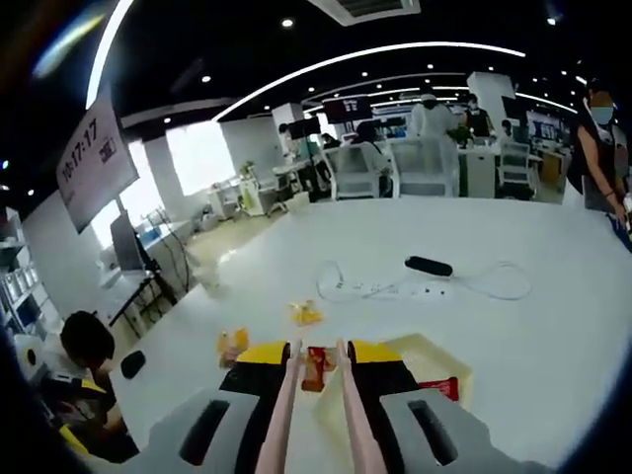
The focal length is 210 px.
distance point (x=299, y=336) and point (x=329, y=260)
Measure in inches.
roughly 10.4 in
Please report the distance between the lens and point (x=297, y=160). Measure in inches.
roughly 164.0 in
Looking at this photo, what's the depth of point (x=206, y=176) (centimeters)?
roughly 451.0 cm
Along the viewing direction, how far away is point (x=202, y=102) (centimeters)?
roughly 318.3 cm
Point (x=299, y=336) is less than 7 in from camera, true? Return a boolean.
false
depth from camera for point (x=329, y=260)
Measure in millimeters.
roughly 594 mm
